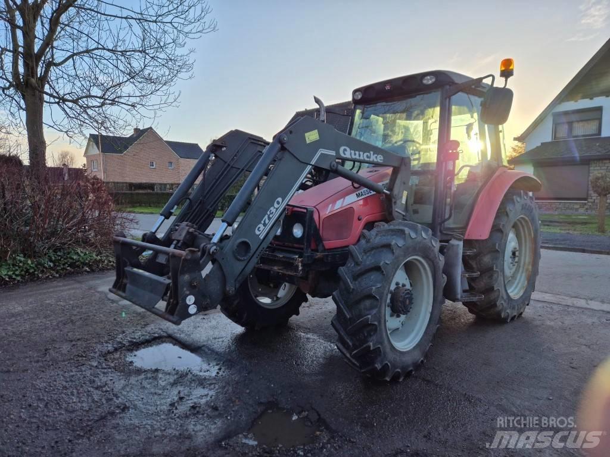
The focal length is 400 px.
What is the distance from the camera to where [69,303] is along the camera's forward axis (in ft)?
17.4

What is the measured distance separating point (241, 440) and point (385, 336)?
1189 mm

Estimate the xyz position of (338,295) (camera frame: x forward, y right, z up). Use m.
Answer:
(2.94, 0.25, -0.50)

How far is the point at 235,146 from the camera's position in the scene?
4020mm

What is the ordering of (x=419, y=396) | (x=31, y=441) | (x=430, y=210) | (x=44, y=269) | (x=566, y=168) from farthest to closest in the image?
(x=566, y=168)
(x=44, y=269)
(x=430, y=210)
(x=419, y=396)
(x=31, y=441)

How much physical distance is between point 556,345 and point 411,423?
2.17 meters

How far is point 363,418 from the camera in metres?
2.69

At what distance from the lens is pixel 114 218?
8102 mm

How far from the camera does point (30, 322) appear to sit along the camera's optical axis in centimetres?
457

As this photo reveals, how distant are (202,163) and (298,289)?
1.69m

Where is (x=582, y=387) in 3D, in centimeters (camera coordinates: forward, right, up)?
(307, 215, -124)

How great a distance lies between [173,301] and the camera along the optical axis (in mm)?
2627

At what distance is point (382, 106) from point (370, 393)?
2.90 meters

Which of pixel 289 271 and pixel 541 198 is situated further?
pixel 541 198

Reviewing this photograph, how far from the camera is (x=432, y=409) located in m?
2.80

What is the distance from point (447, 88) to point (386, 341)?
2536 mm

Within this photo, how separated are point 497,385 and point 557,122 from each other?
804 inches

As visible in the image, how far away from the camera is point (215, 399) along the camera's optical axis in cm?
293

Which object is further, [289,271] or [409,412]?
[289,271]

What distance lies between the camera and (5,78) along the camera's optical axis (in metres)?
7.71

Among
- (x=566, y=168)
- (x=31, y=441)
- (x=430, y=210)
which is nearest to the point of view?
(x=31, y=441)

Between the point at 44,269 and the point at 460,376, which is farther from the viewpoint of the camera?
the point at 44,269

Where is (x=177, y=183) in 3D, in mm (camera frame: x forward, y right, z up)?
(43688, -14033, 4963)
